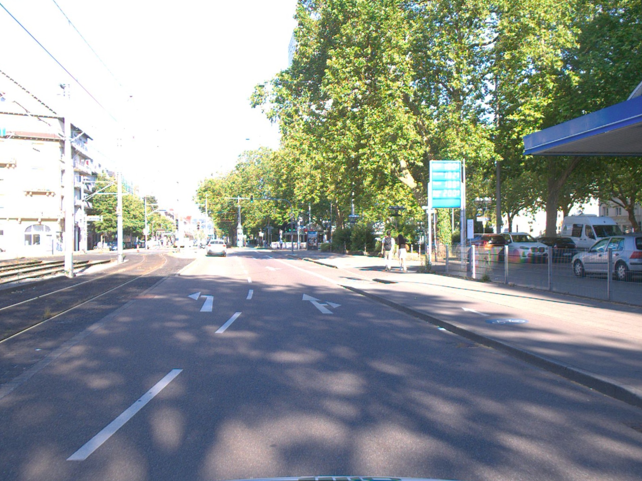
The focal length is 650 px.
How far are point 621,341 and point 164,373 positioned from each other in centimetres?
601

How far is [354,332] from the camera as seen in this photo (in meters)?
10.5

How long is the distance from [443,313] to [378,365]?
4.95 metres

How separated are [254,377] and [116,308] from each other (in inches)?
268

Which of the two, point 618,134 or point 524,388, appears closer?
point 524,388

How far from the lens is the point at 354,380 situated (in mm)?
6896

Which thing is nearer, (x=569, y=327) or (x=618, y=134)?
(x=569, y=327)

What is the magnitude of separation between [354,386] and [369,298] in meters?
9.73

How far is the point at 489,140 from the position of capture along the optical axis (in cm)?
3878

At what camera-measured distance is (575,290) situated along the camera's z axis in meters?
14.8

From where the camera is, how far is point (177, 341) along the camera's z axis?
9126mm

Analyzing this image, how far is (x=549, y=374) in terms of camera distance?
7416mm

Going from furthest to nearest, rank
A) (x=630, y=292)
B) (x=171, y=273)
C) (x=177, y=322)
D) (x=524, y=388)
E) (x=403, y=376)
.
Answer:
(x=171, y=273), (x=630, y=292), (x=177, y=322), (x=403, y=376), (x=524, y=388)

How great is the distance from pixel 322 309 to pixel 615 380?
7452 mm

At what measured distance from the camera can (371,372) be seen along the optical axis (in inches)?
286

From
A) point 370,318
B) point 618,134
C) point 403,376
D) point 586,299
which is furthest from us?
point 618,134

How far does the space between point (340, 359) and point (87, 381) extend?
3.04 meters

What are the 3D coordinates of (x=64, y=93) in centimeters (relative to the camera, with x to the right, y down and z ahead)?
(-1055, -578, 2656)

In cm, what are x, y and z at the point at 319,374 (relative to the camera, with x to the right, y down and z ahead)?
(-2, 141, 711)

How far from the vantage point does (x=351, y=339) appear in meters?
9.73

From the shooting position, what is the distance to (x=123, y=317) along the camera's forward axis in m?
11.5

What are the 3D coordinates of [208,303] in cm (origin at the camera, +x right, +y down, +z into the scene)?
(-246, 131, 1410)

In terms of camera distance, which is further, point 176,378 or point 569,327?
point 569,327
